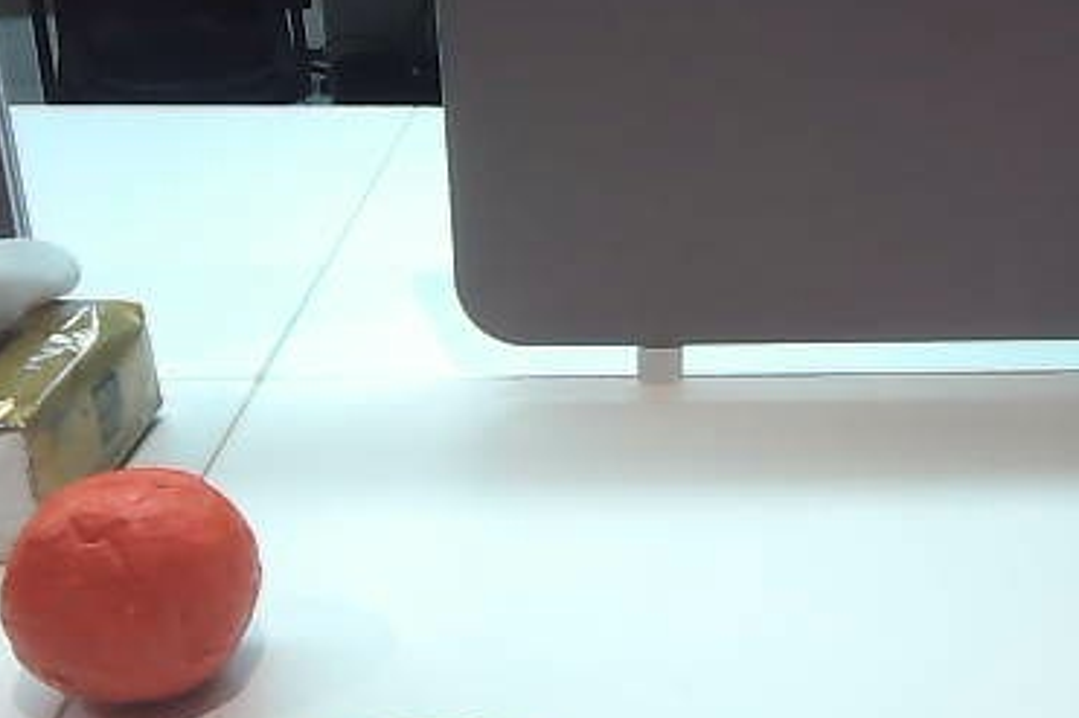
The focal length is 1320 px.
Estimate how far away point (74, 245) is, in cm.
87.7
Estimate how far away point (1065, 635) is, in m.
0.466
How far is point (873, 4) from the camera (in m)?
0.605
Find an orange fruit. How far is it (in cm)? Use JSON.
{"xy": [135, 571], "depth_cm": 38.5}
